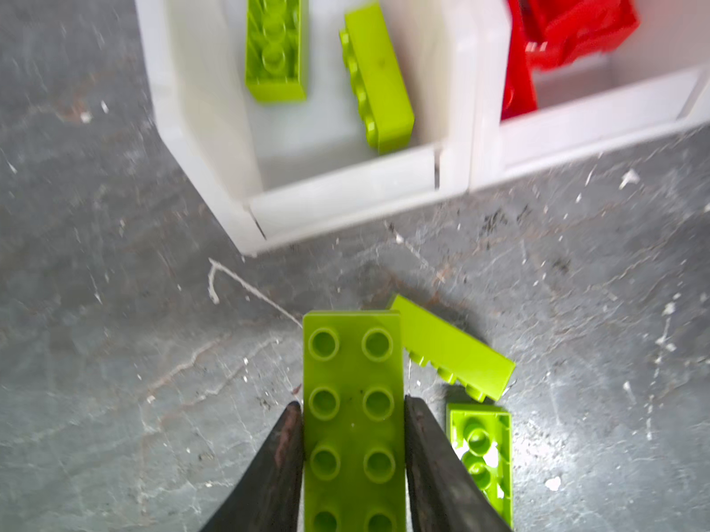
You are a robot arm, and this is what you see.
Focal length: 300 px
What is the distance between the camera and the spot at pixel (96, 22)? Roughly is fine.
About 0.20m.
How far from the camera would you say the spot at pixel (96, 156) is? Roughly is fine.
About 0.19m.
What's the distance to the spot at pixel (48, 136) from the camera position? Roughly is fine.
About 0.20m.
Tell me if the spot at pixel (561, 136) is nearer to the camera than 0.07m.
No.
